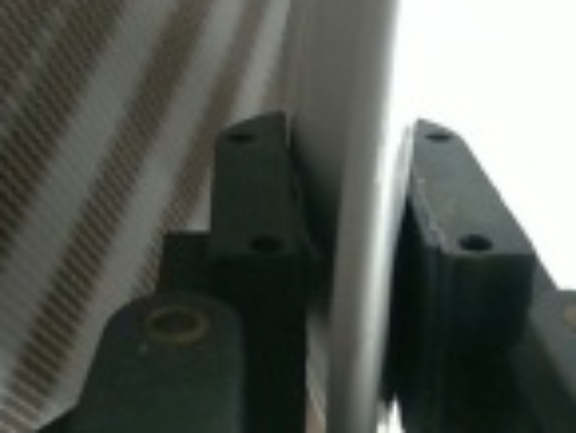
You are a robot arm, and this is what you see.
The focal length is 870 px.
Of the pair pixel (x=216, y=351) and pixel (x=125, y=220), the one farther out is pixel (x=125, y=220).
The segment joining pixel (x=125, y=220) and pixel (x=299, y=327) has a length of 7.3 centimetres.
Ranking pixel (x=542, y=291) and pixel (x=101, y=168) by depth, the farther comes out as pixel (x=101, y=168).
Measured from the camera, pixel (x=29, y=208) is 12.1 centimetres away.
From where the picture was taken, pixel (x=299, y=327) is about 7.9 centimetres away.
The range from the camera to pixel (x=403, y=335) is 8.3 centimetres.
